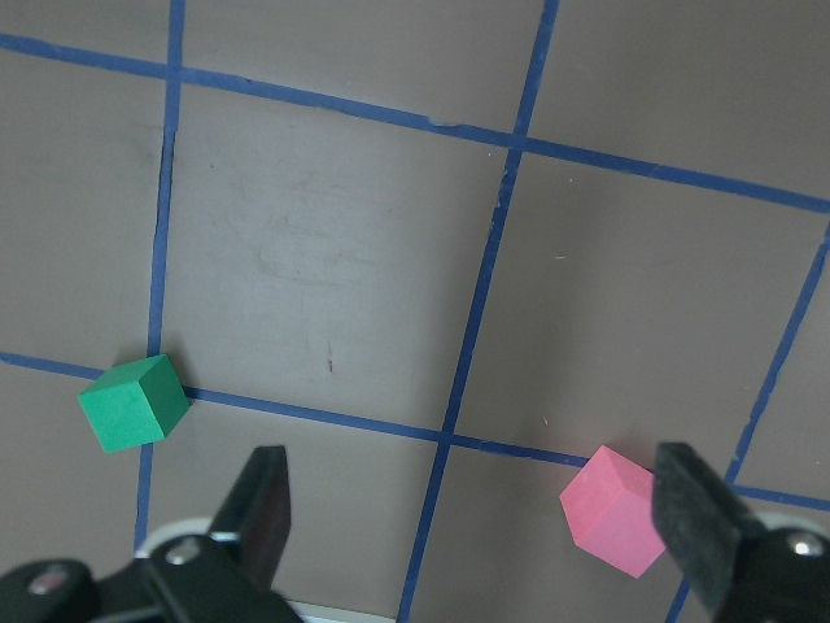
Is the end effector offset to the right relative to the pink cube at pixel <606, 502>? No
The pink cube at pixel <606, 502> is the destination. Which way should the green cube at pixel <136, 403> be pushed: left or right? Right
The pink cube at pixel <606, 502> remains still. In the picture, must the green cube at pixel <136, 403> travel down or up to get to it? Down
